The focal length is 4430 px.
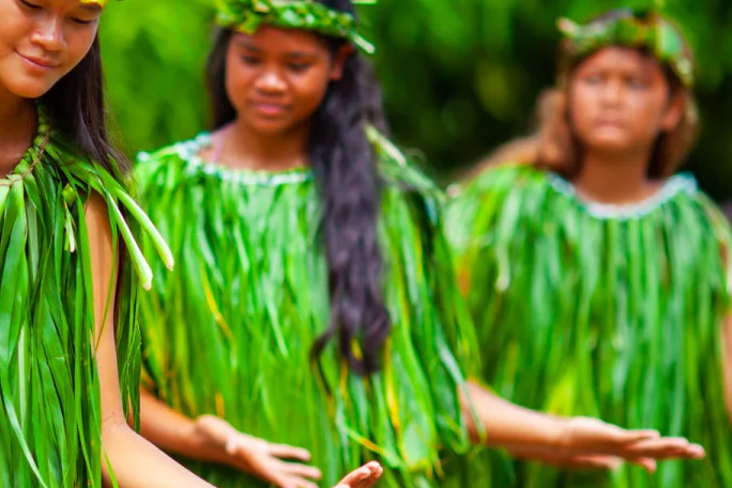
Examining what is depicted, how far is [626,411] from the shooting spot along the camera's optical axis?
28.3 feet

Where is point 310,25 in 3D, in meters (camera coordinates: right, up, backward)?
(-0.09, 0.37, -7.45)

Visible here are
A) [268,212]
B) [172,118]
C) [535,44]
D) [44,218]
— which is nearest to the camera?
[44,218]

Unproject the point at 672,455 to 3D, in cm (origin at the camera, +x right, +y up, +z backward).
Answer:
(52, -36, -756)

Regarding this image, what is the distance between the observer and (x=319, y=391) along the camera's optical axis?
7398 mm

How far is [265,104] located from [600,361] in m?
1.42

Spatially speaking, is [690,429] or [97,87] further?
[690,429]

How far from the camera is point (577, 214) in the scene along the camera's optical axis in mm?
8841

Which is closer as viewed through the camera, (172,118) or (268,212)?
(268,212)

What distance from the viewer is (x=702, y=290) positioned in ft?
28.6

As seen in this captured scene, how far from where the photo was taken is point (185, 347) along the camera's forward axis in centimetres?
753

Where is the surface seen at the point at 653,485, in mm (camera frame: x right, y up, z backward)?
(560, -470, -8635)

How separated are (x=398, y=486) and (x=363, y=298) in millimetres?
320

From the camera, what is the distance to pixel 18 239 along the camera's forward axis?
5534 mm

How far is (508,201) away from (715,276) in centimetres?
47

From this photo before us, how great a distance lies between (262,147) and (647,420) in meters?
1.29

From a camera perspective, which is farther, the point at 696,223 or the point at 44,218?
the point at 696,223

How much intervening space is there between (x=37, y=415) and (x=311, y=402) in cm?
186

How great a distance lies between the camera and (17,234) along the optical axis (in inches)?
218

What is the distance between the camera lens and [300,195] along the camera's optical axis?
7574 mm

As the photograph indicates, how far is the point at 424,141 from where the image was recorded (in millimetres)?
16490

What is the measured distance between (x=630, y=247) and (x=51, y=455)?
329cm

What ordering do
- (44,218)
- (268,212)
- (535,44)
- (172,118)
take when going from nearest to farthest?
(44,218), (268,212), (172,118), (535,44)
